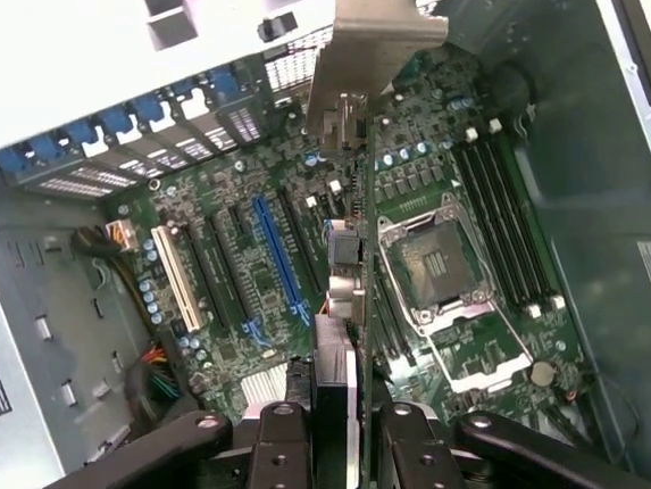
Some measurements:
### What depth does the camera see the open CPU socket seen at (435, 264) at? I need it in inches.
14.3 in.

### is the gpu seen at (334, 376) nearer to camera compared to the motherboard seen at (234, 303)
Yes.

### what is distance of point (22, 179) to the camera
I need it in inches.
9.7 in.

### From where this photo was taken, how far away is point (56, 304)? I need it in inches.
10.1 in.

